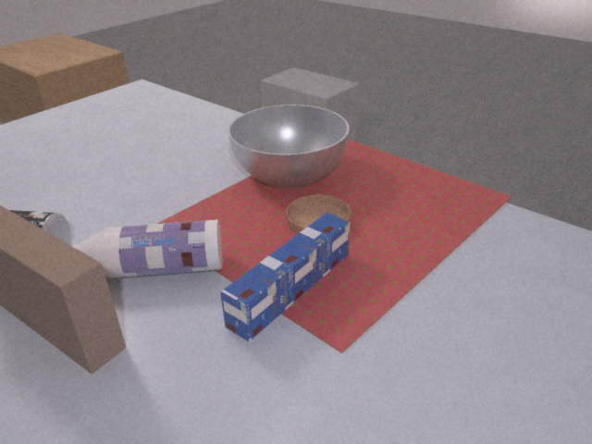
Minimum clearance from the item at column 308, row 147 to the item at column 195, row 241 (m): 0.14 metres
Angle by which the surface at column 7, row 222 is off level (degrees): 0°
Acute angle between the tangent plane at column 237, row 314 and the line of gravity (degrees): 0°
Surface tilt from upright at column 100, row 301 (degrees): 0°
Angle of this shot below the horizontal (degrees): 34°
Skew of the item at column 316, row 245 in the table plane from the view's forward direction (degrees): 39°
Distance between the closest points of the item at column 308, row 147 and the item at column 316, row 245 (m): 0.12 metres
